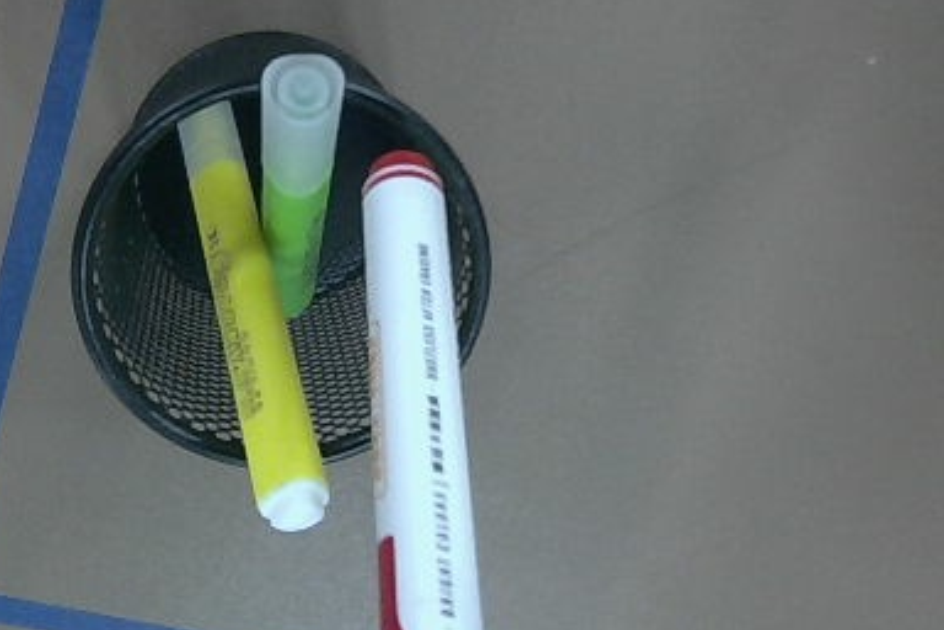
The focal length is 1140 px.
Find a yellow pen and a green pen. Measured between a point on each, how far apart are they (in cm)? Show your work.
Yellow pen: pixel (259, 358), depth ≈ 22.9 cm
Green pen: pixel (303, 87), depth ≈ 21.5 cm
Offset in the image plane ≈ 5.3 cm
Depth offset = 22.9 − 21.5 = 1.4 cm
Straight-line distance = √(offset in the image plane² + depth offset²) = √(5.3² + 1.4²) = 5.5 cm
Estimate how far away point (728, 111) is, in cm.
34.3
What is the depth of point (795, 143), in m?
0.348
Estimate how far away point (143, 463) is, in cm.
35.7
